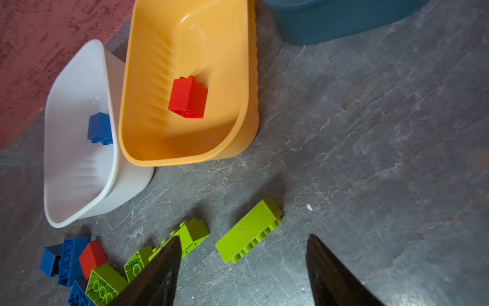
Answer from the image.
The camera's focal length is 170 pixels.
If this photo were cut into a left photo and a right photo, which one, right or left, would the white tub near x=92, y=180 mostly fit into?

left

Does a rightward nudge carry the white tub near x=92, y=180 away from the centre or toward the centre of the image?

toward the centre

